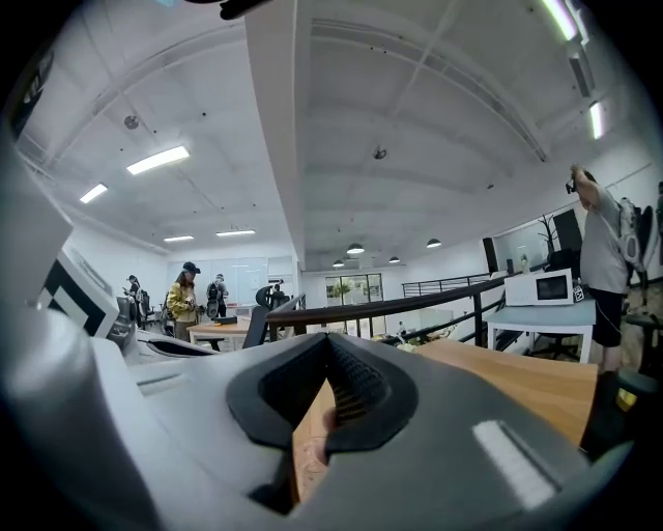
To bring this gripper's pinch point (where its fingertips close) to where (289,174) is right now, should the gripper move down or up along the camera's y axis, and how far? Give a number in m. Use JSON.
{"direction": "up", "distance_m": 0.880}

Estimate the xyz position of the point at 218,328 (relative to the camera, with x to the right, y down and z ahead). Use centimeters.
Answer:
(-123.7, 73.6, 141.9)

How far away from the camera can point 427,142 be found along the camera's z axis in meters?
2.412

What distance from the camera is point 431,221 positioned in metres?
6.026

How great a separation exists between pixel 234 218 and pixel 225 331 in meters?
4.773

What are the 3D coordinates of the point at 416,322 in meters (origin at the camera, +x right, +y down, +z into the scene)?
(4.481, 3.187, 7.286)

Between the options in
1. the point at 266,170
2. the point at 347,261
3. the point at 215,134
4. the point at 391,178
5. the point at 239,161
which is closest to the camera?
the point at 215,134

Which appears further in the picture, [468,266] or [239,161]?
[468,266]

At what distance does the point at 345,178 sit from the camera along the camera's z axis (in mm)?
3601

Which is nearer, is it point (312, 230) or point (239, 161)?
point (239, 161)

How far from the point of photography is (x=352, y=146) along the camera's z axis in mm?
2648

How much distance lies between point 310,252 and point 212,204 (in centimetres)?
447.3

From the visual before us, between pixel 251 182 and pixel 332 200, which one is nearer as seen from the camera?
pixel 251 182

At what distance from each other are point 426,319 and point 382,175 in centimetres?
688.7

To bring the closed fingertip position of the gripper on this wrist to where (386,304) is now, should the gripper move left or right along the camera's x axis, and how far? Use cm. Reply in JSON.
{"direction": "right", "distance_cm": 34.3}

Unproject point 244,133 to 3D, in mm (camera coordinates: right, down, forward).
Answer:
(-1514, -2247, 2090)

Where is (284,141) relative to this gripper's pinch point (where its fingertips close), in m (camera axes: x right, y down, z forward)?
(-0.344, -0.949, 0.876)

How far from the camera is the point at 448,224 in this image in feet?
17.641

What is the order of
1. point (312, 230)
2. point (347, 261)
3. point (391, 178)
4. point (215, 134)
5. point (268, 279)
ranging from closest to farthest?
point (215, 134), point (391, 178), point (268, 279), point (312, 230), point (347, 261)

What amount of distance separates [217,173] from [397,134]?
12.848ft

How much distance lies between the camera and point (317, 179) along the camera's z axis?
11.736ft

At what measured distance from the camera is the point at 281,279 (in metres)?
5.402

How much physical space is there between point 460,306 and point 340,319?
6869 mm

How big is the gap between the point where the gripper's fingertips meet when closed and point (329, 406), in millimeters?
502

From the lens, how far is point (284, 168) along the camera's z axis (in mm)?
1270

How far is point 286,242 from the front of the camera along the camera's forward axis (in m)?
5.651

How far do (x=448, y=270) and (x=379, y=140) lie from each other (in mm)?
5926
